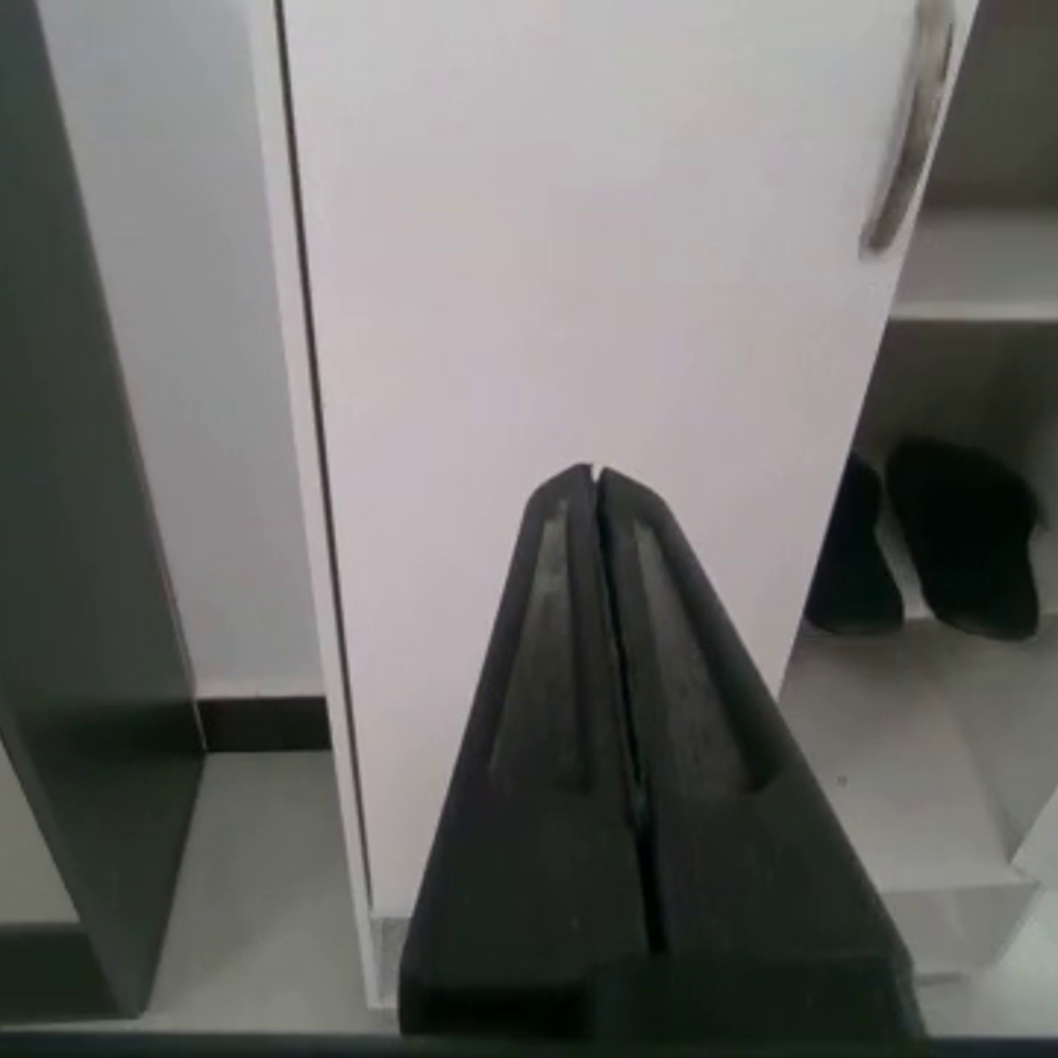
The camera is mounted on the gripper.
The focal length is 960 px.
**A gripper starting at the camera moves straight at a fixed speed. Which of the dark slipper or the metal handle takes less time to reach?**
the metal handle

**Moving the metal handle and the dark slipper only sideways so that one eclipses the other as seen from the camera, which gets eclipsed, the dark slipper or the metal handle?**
the dark slipper

